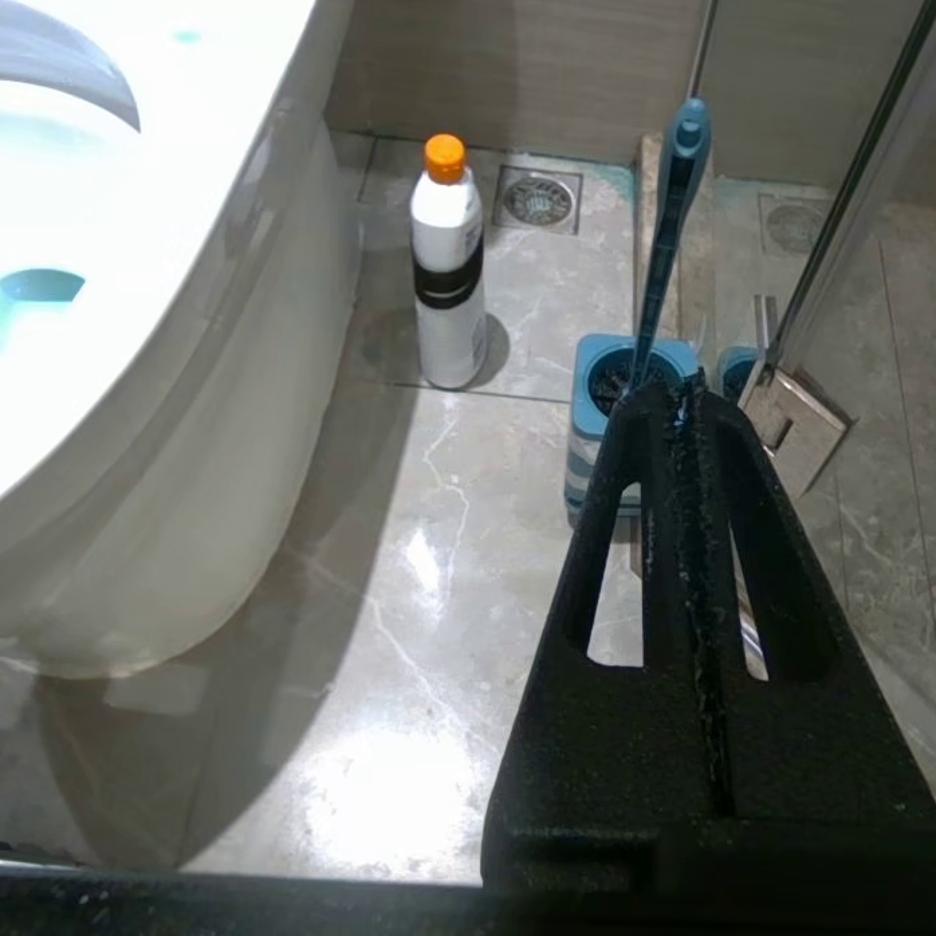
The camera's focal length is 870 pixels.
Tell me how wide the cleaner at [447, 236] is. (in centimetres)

roughly 6.0 centimetres

